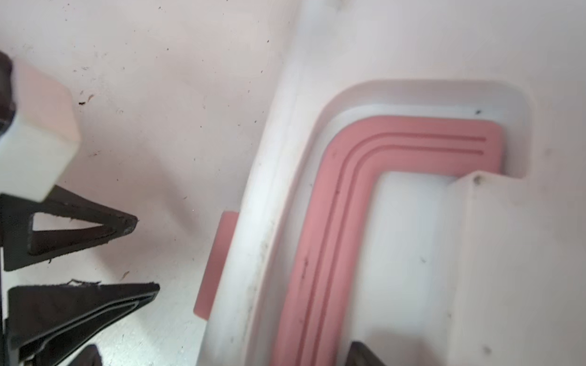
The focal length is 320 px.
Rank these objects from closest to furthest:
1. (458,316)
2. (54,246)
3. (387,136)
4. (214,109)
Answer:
(458,316), (387,136), (54,246), (214,109)

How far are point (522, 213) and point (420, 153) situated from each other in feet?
0.098

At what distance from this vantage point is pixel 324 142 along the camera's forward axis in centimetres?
11.9

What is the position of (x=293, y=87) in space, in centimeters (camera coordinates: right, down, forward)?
(-0.1, -3.3, 12.0)

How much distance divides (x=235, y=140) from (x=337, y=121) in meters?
0.146

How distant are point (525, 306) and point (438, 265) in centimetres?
2.0

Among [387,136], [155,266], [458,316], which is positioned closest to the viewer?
[458,316]

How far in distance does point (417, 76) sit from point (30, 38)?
386mm

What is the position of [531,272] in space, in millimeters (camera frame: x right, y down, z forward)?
(61, 22, 102)

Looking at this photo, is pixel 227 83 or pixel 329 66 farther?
pixel 227 83

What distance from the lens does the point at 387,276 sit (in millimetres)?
109

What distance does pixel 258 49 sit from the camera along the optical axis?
27.9 centimetres

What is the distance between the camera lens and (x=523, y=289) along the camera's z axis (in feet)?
0.328

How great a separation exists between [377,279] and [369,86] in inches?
2.45

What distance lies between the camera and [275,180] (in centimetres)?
11.0

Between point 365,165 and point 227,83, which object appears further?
point 227,83

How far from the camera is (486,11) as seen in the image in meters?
0.128

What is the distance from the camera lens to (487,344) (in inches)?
3.77

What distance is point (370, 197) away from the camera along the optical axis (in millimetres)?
116

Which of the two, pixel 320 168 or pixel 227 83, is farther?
pixel 227 83

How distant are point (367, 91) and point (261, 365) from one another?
9.4cm

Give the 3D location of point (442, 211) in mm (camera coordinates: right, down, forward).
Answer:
(45, 8, 113)

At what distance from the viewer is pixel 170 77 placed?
0.892 ft
